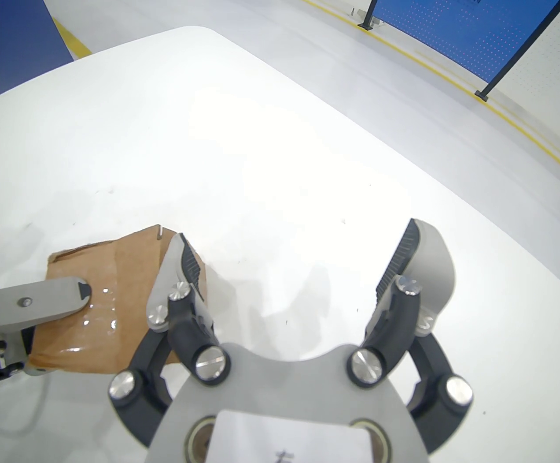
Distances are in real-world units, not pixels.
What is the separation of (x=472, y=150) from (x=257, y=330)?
6.867ft

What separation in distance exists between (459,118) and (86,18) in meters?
3.310

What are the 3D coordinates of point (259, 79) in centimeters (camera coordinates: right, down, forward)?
(-3.5, -28.1, 37.4)

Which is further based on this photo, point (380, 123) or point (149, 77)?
point (380, 123)

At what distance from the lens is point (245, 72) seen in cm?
37.8

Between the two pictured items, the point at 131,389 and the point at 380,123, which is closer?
the point at 131,389

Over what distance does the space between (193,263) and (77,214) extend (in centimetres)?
21.3

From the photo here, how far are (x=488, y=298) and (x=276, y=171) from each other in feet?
1.051

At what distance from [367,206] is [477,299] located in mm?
177

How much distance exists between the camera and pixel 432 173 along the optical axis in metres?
1.310

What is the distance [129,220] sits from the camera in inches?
9.03

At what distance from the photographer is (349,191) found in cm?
29.5

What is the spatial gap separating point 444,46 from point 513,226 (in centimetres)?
194.3

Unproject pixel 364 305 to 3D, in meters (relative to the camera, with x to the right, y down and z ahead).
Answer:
(0.094, 0.080, 0.230)

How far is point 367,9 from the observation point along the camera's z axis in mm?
2189

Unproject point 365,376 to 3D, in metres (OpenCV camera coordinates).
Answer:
(0.023, 0.038, 0.055)

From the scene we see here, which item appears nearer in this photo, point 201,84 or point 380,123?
point 201,84

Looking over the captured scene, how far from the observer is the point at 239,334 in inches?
7.91

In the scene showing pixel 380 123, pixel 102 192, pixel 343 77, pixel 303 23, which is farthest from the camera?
pixel 303 23

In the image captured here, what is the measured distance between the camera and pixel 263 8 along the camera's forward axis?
2.025 metres

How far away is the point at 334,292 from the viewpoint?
9.10 inches

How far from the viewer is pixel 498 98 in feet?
6.055

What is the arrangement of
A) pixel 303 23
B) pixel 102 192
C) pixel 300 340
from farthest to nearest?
1. pixel 303 23
2. pixel 102 192
3. pixel 300 340
